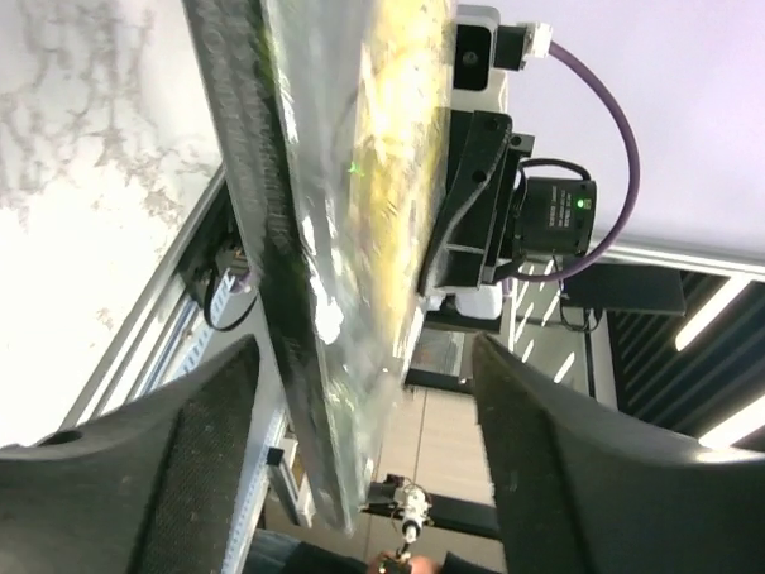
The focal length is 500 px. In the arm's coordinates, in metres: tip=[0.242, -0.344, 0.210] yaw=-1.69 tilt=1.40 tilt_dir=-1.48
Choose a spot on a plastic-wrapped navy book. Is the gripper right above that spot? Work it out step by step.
Plastic-wrapped navy book: at (325, 61)
Spot straight below the gripper: (361, 334)
Error right in the picture ≈ -0.007 m
Error up in the picture ≈ 0.080 m
Picture right, in the arm's axes = (cos(yaw), sin(yaw)) = (cos(-1.69), sin(-1.69)) = (-0.119, -0.993)
Picture up, in the arm's axes = (-sin(yaw), cos(yaw)) = (0.993, -0.119)
Move = error right · picture right + error up · picture up = -0.007 · (-0.119, -0.993) + 0.080 · (0.993, -0.119) = (0.080, -0.003) m
New position = tip + move = (0.242, -0.344) + (0.080, -0.003) = (0.322, -0.347) m
Distance to move = √(0.080² + (-0.003)²) = 0.080 m
Lined up (within 0.02 m)? 0.080 ≥ 0.02, so no
